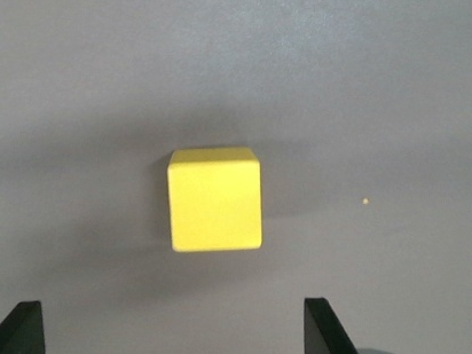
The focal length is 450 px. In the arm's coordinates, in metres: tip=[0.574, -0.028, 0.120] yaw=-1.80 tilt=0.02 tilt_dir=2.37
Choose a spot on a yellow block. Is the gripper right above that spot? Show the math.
Yellow block: at (213, 199)
Where the gripper would land: (184, 232)
Gap right in the picture ≈ 0.017 m
Gap up in the picture ≈ 0.019 m
Picture right, in the arm's axes = (cos(yaw), sin(yaw)) = (cos(-1.80), sin(-1.80)) = (-0.227, -0.974)
Picture up, in the arm's axes = (-sin(yaw), cos(yaw)) = (0.974, -0.227)
Move = gap right × picture right + gap up × picture up = 0.017 × (-0.227, -0.974) + 0.019 × (0.974, -0.227) = (0.015, -0.021) m
Target = tip + move = (0.574, -0.028) + (0.015, -0.021) = (0.589, -0.049) m
Length of the move = √(0.015² + (-0.021)²) = 0.026 m
Lined up (within 0.02 m)? 0.026 ≥ 0.02, so no
